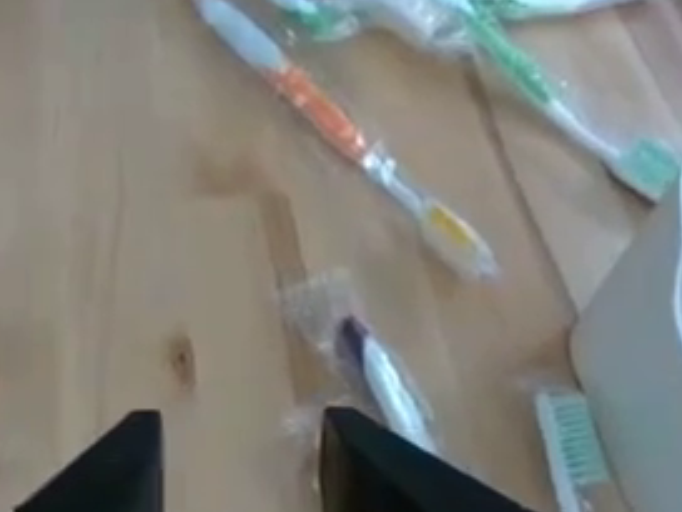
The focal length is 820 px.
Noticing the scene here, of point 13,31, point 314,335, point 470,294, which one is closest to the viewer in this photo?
point 314,335

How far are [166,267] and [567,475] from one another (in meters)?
0.145

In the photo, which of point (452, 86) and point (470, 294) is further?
point (452, 86)

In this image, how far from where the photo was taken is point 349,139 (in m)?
0.330

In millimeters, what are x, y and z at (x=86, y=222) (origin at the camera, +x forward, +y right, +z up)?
(284, -91, 13)

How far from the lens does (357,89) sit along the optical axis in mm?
351

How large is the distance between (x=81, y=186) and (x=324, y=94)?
0.359 ft

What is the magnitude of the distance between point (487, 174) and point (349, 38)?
86mm

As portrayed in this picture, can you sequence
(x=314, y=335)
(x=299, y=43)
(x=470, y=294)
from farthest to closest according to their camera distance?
(x=299, y=43) → (x=470, y=294) → (x=314, y=335)

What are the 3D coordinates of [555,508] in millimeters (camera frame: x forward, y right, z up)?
(263, 64, -78)

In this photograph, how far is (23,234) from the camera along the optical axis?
275 millimetres

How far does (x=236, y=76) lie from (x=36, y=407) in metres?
0.166

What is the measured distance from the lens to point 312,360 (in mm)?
273

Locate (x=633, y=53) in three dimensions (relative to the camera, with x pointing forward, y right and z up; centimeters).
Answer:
(40.2, 12.7, 8.9)

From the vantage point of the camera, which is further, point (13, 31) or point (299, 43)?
point (299, 43)

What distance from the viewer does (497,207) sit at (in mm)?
331

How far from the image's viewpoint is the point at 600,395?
0.278m

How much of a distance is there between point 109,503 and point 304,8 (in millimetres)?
310

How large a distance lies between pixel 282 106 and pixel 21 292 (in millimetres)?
133

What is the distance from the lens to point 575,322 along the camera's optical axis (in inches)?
12.05

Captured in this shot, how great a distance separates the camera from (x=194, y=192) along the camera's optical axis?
30.3cm

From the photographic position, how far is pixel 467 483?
3.35 inches

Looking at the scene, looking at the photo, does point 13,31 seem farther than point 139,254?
Yes
